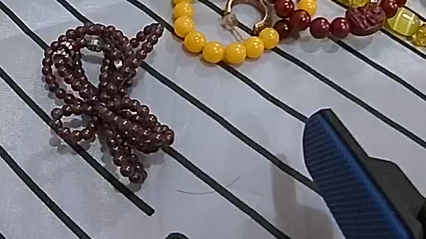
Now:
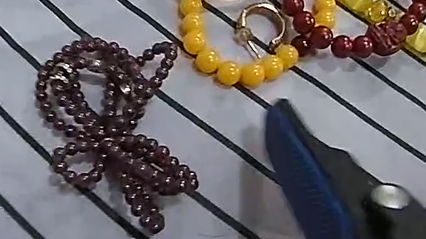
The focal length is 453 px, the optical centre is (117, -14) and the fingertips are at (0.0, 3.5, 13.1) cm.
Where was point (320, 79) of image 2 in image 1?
[302, 59]
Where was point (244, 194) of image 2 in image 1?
[223, 156]
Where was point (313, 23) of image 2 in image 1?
[292, 8]
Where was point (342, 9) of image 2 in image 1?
out of view
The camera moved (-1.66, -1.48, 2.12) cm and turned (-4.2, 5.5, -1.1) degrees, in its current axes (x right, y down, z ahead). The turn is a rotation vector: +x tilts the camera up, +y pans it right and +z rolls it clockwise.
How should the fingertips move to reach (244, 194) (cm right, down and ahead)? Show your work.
In image 1: (223, 156)
Lens distortion: too large to triangulate
Estimated depth ≈ 11.3 cm
Right of the camera ≈ 3.5 cm
Down from the camera ≈ 5.8 cm
From the fingertips = (right, down, depth) - fingertips = (3.5, 5.8, 11.3) - (0.0, 3.5, 13.1) = (3.5, 2.3, -1.8) cm
Between the fingers? maybe
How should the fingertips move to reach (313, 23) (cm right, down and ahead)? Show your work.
In image 1: (292, 8)
Lens distortion: large, but it mostly cancels out here
Corrected for the turn = (292, 8) rotated by (4.2, -5.5, 1.1) degrees = (243, -23)
Parallax in x = 243 - 313 = -70 px
Pixels from centre = 243 - 117 = 126 px
Depth = (focal length · move right - pixels from centre · move ahead) / parallax = (453 · (-1.66) - 126 · 2.12) / (-70) = (-751.98 - 267.12) / (-70) = -1019.1 / (-70) = 14.6 cm
Right of the camera ≈ 6.8 cm
Down from the camera ≈ 1.3 cm
From the fingertips = (right, down, depth) - fingertips = (6.8, 1.3, 14.6) - (0.0, 3.5, 13.1) = (6.8, -2.2, 1.5) cm
Between the fingers? no
